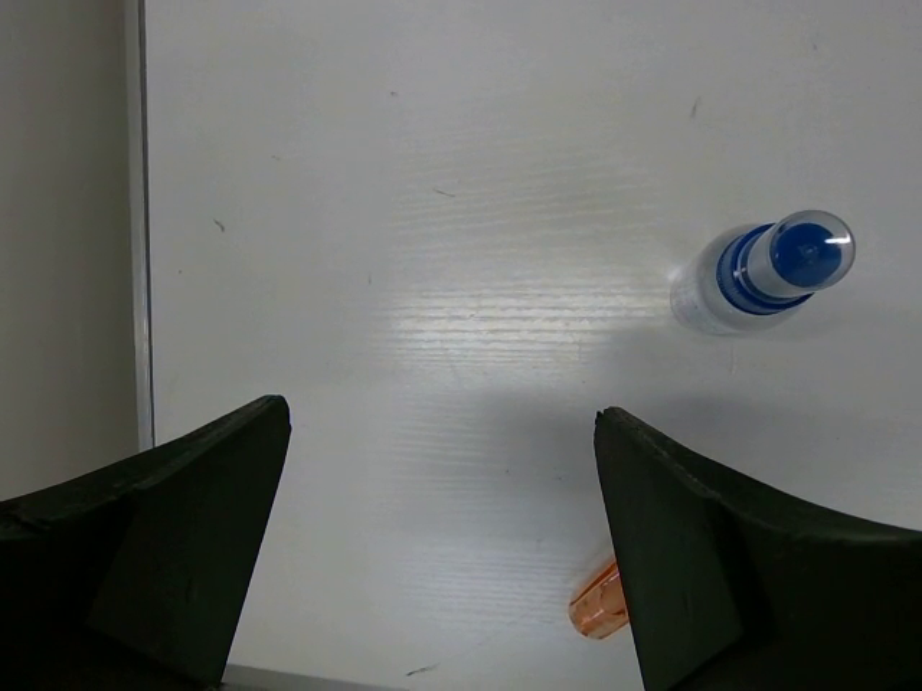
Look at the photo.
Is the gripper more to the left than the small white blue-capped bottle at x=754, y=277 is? yep
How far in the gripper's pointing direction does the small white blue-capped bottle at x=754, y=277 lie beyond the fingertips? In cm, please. 1.8
